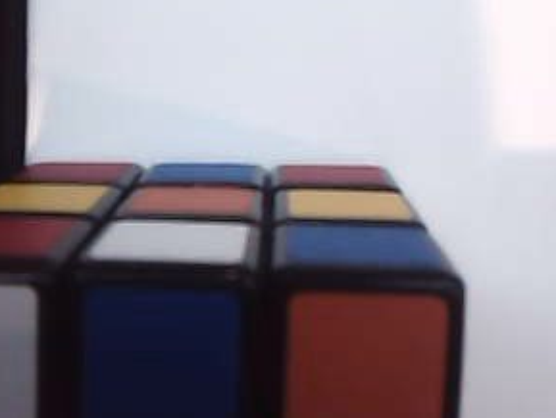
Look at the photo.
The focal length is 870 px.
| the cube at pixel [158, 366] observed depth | 0.084 meters |
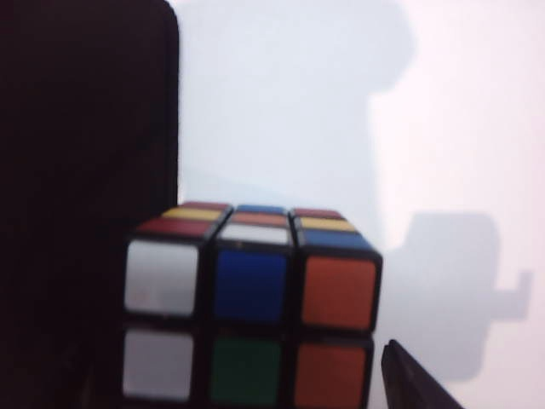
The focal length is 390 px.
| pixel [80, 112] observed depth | 0.132 meters |
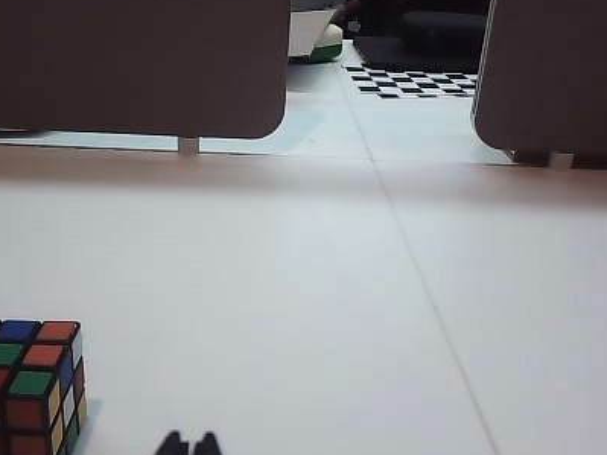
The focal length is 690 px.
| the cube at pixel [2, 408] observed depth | 0.291 meters |
